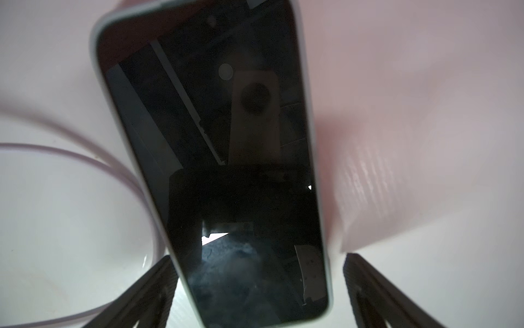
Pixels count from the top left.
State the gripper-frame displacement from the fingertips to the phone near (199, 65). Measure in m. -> Left 0.023 m, then up 0.087 m, then forward 0.013 m.
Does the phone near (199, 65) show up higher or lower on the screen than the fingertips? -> Higher.
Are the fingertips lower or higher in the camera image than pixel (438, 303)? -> Higher.
